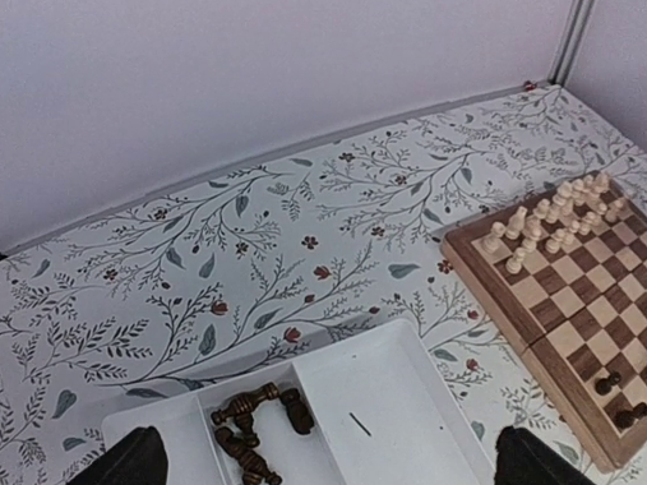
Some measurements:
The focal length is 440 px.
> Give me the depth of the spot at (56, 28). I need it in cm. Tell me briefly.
Approximately 32.1 cm.
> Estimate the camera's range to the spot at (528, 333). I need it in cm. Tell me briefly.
That's 35.8 cm.
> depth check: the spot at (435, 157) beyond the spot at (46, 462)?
Yes.
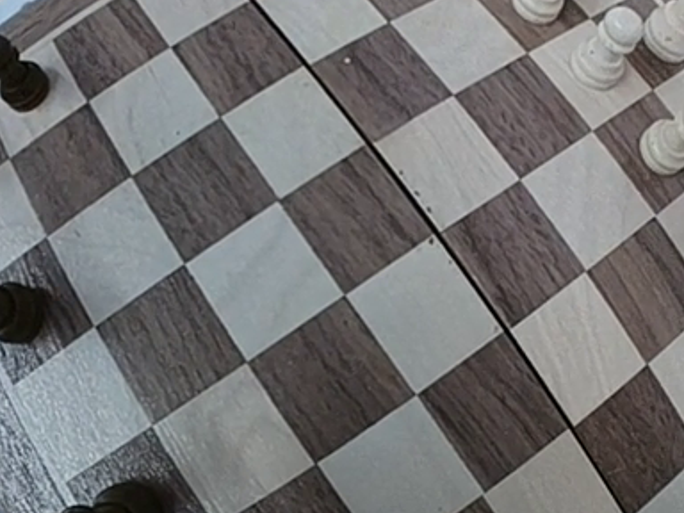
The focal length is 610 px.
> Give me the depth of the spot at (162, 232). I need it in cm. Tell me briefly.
Approximately 15.7 cm.
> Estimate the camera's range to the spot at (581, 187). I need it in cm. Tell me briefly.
That's 16.0 cm.
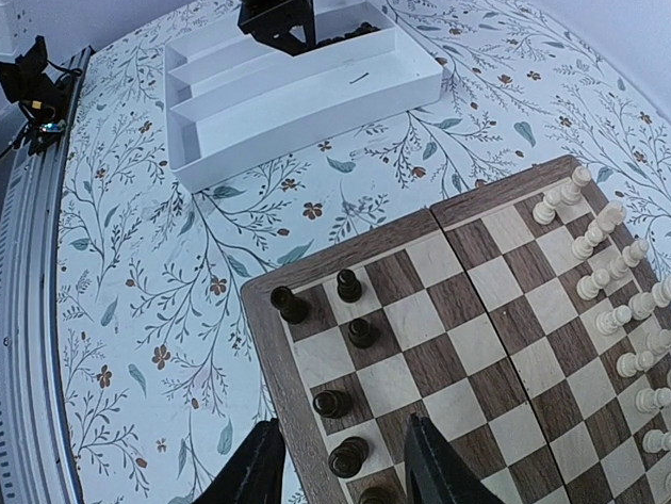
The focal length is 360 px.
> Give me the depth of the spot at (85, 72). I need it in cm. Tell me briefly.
Approximately 49.6 cm.
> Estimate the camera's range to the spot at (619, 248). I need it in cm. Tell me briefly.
That's 21.2 cm.
